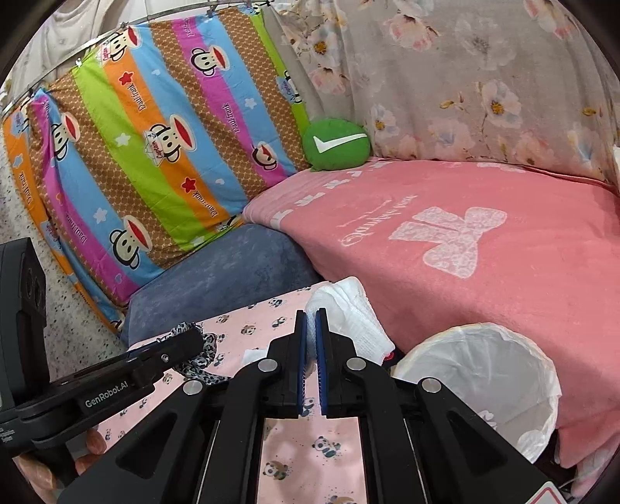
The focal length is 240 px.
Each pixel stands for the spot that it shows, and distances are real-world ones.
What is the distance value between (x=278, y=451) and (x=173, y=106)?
44.16 inches

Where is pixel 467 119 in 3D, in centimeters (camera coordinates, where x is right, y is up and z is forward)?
(56.6, 51.1, 62.0)

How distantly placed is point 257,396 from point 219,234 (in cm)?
109.4

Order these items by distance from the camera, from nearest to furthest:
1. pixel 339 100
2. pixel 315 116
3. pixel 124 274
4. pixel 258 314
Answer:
pixel 258 314
pixel 124 274
pixel 339 100
pixel 315 116

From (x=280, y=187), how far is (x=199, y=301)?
2.168 ft

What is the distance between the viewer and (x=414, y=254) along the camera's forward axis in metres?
0.426

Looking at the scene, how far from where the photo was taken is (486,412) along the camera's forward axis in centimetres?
30.3

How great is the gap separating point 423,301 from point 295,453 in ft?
1.044

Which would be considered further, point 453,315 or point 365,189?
point 365,189

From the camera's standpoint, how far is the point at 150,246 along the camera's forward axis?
855mm

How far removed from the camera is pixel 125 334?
0.793 metres

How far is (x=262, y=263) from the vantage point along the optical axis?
79.1cm

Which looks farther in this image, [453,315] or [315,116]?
[315,116]

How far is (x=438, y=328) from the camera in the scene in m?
0.374

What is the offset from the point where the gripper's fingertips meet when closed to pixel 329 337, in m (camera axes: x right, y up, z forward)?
(0.007, 0.004, -0.031)

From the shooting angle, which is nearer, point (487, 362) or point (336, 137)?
point (487, 362)

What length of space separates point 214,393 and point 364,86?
3.863 ft

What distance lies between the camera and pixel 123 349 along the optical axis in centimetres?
74.7

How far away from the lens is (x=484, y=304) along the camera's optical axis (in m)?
0.290

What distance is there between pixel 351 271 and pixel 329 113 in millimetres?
990

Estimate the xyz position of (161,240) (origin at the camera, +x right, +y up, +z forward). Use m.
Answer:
(-0.640, 0.089, 0.878)

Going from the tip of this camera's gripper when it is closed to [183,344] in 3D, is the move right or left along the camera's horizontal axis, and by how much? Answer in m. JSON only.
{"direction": "left", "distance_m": 0.093}

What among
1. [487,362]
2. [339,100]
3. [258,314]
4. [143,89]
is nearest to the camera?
[487,362]

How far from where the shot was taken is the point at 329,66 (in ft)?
2.823

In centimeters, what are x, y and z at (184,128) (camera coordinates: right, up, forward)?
(-51.8, 54.4, 77.4)

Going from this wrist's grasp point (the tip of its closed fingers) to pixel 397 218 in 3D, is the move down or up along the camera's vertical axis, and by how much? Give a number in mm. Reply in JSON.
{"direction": "up", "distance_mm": 141}

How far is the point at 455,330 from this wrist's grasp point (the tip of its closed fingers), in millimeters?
277
